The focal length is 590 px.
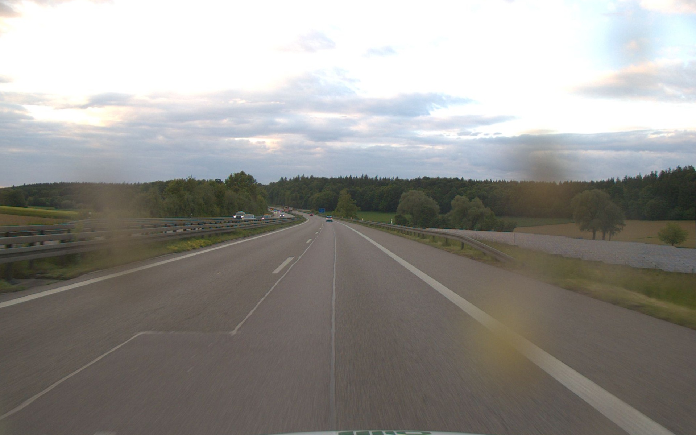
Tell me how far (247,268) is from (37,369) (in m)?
11.0

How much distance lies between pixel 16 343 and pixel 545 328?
674 cm

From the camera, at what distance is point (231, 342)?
6.97 m

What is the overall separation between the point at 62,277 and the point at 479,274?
1058cm

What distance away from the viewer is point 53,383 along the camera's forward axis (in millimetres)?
5346

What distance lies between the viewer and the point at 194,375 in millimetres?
5591

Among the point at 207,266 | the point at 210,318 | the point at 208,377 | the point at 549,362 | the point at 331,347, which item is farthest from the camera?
the point at 207,266

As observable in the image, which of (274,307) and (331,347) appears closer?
(331,347)

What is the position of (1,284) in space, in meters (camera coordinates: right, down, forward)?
(-7.04, 1.34, 11.72)

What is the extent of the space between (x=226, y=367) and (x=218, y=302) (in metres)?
4.55

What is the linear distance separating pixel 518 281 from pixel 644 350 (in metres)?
7.16

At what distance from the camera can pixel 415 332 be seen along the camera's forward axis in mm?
7692

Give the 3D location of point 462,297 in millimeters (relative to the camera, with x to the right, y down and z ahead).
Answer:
(2072, 1515, 11109)

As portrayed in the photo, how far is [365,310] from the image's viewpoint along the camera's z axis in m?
9.43

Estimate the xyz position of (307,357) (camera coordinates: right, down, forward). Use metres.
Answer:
(-0.50, 1.49, 6.36)

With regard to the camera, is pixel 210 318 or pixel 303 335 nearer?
pixel 303 335

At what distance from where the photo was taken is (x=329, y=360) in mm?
6202

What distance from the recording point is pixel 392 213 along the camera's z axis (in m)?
59.8

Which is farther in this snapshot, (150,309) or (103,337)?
(150,309)

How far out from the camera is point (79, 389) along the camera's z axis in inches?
202

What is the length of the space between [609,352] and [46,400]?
576 centimetres

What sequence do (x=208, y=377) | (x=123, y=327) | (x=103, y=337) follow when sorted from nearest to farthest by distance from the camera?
(x=208, y=377) → (x=103, y=337) → (x=123, y=327)

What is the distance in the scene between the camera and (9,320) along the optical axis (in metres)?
8.31
